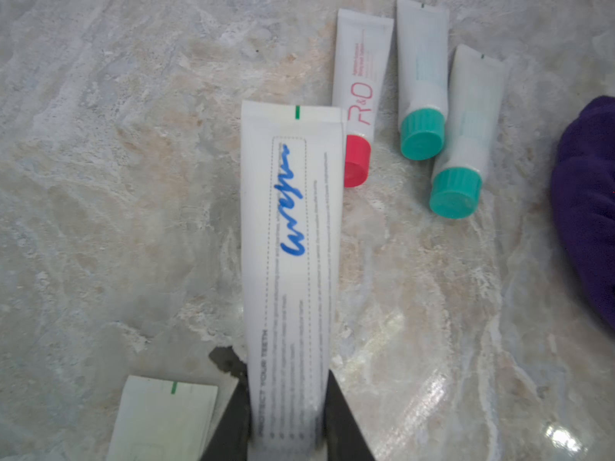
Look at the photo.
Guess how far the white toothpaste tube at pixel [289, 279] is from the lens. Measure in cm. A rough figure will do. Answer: About 8 cm
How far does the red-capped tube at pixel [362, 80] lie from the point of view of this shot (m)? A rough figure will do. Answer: About 0.19 m
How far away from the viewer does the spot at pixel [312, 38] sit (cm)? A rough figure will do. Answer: About 21 cm
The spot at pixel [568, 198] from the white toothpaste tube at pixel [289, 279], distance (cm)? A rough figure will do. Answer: About 22 cm
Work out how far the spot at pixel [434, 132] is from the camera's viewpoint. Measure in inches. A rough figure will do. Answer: About 7 in
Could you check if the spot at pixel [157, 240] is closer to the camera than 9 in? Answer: Yes
